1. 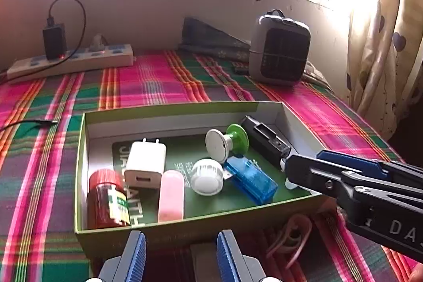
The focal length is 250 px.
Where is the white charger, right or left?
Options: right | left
left

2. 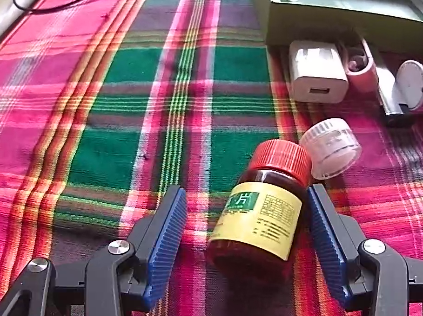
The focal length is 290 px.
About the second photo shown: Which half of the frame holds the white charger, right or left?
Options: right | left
right

